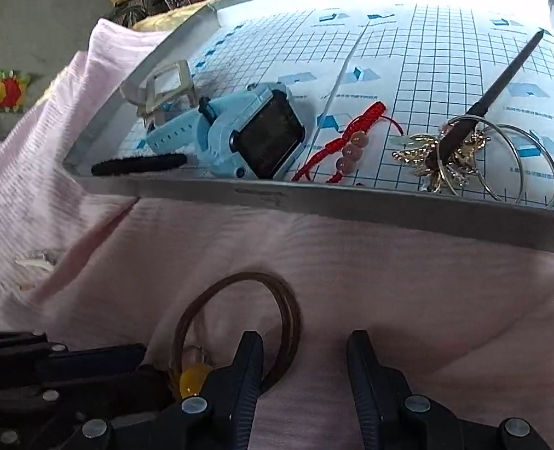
**Compared with the spot at 34,356, is the spot at 245,430 farther from the camera? True or false?**
False

**Which of these is closer to the viewer: the spot at 264,83 or the grey tray at 420,215?**
The grey tray at 420,215

**What's the as-the-crow-flies distance from the spot at 264,83 to the spot at 34,356?**
Roughly 15.3 cm

**How far apart, point to point, are the blue watch at 250,133 and the spot at 492,421?**
Roughly 14.0 cm

**Relative to the camera, is the spot at 245,16 nearer than the blue watch at 250,133? True or false?**
False

